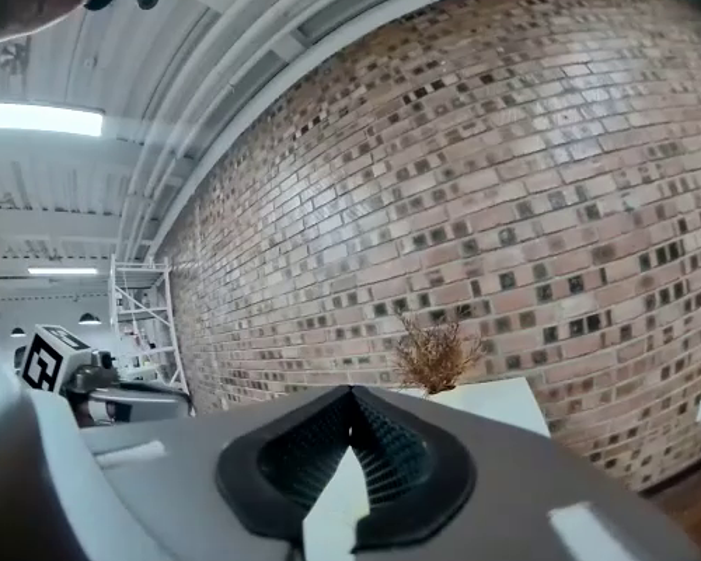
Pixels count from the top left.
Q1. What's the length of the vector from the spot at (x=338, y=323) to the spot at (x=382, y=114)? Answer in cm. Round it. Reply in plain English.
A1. ~83 cm

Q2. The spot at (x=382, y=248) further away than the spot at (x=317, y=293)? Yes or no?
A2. No.

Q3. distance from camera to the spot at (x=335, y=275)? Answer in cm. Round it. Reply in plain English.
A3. Estimated at 81 cm.

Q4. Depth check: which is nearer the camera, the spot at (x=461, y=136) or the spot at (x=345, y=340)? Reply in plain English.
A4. The spot at (x=461, y=136) is nearer the lens.

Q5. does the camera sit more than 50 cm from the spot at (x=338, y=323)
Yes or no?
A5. Yes.

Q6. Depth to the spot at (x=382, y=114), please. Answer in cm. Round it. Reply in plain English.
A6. Roughly 69 cm from the viewpoint.

